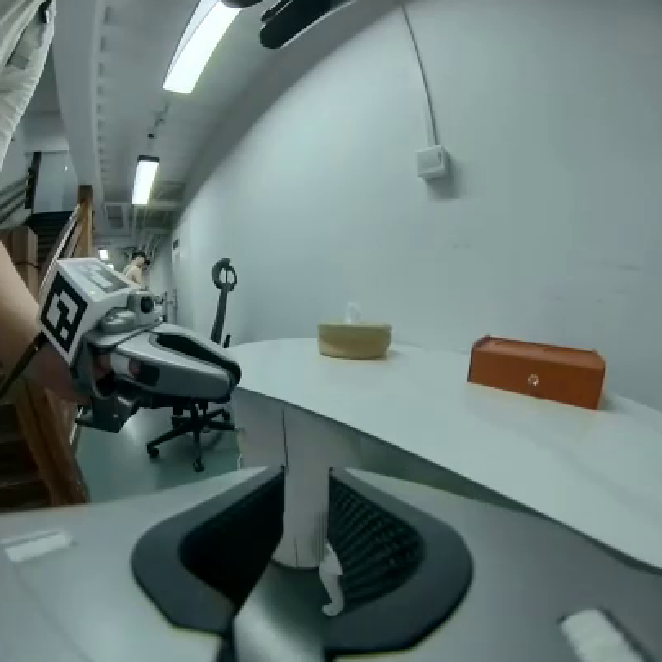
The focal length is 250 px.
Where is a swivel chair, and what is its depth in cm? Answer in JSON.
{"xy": [188, 420], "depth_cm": 149.3}
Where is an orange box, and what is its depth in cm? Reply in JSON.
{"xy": [536, 371], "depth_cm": 34.9}
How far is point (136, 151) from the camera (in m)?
1.90
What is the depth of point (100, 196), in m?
2.43
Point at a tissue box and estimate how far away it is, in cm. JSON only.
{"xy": [352, 337], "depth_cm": 66.2}
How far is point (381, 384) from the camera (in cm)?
47.7
